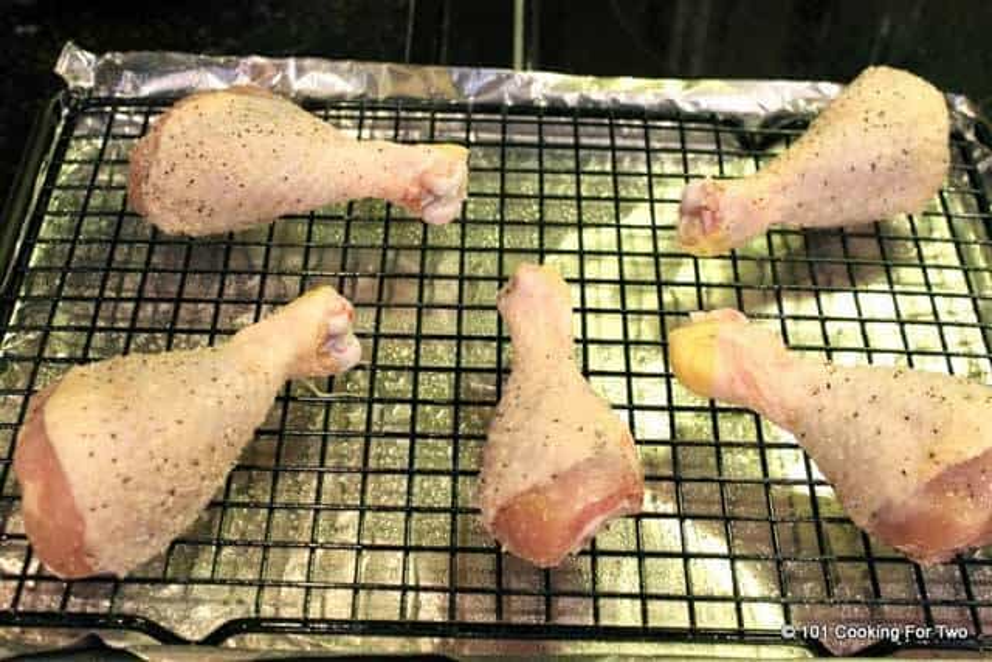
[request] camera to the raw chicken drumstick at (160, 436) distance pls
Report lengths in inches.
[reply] 19.6 in
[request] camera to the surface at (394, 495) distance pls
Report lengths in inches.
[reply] 21.7 in
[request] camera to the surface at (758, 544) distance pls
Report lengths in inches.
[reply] 21.5 in
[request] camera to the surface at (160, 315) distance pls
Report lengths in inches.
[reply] 23.4 in
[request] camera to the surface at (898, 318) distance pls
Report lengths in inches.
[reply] 23.0 in
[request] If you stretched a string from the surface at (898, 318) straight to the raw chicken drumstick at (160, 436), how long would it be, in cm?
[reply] 27.9 cm
